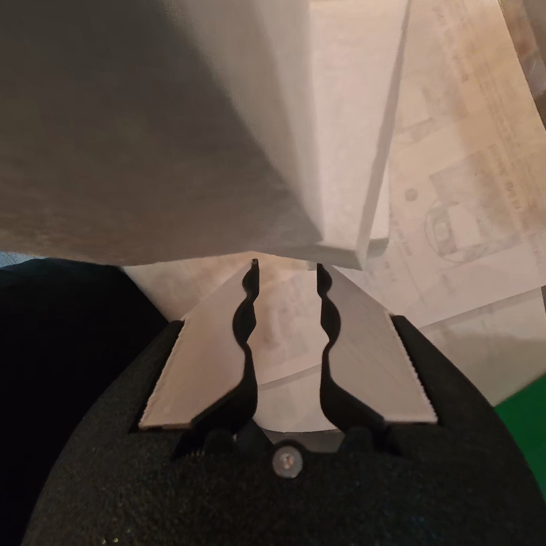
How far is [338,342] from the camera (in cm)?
8.2

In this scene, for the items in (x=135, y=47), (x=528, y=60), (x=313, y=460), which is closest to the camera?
(x=135, y=47)

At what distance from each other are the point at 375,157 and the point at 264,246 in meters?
0.043

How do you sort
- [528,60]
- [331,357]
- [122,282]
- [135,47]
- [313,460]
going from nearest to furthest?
[135,47] → [313,460] → [331,357] → [528,60] → [122,282]

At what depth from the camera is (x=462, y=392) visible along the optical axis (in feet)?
0.211

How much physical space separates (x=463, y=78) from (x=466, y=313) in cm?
14.9

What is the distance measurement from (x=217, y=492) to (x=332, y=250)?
0.069m

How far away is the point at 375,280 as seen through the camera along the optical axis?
0.633ft

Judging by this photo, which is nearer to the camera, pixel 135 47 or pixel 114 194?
pixel 135 47

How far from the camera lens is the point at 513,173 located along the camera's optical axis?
0.161 m

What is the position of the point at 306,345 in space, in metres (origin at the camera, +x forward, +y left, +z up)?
(0.214, -0.028, -0.061)

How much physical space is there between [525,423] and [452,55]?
22.7cm

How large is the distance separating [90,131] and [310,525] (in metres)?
0.064

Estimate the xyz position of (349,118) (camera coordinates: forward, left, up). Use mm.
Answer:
(82, -24, 46)

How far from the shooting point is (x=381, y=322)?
0.293 feet

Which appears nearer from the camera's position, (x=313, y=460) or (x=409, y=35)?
(x=313, y=460)

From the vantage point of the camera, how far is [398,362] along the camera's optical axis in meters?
0.074

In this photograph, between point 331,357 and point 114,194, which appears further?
point 331,357

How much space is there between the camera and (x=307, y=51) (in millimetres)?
72

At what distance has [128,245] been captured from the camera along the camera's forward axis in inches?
2.79

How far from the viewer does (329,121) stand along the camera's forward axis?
8.3cm

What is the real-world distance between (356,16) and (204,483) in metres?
0.132

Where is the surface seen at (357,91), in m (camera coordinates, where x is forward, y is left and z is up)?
(0.084, -0.026, 0.055)
